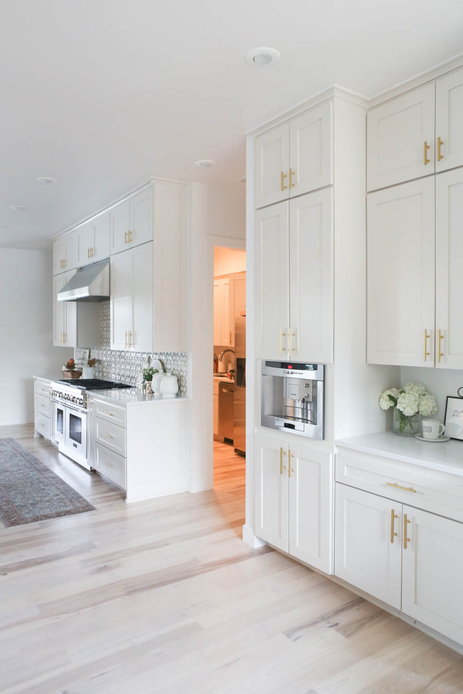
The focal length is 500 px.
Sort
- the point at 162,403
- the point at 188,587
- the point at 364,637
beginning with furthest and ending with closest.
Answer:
the point at 162,403
the point at 188,587
the point at 364,637

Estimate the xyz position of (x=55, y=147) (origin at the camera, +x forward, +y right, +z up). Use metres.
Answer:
(3.51, -1.24, 1.41)

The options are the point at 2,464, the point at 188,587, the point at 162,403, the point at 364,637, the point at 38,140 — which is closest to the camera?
the point at 364,637

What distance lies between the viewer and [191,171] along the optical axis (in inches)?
161

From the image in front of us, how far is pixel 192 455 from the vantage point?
14.6 feet

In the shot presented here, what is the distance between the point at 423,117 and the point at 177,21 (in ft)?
4.27

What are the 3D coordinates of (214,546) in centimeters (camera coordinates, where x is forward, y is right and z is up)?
(332, -11, -133)

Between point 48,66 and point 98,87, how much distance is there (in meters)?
0.28

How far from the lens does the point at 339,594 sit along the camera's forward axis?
107 inches

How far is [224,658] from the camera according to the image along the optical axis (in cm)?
217

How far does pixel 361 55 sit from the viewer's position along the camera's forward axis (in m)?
2.39

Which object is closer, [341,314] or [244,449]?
[341,314]

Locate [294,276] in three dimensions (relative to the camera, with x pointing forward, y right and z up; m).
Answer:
(2.94, 0.37, 0.42)

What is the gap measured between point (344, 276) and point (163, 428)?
229 centimetres

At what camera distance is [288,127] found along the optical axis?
297cm

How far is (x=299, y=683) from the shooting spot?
2.02 metres

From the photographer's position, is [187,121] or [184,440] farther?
[184,440]

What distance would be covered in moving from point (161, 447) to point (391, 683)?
2.67 metres

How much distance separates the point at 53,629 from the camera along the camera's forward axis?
2398 mm

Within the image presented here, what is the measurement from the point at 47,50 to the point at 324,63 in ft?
4.37

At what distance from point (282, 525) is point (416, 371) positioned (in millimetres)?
1236

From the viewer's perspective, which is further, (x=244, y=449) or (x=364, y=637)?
(x=244, y=449)

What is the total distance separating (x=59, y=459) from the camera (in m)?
5.52
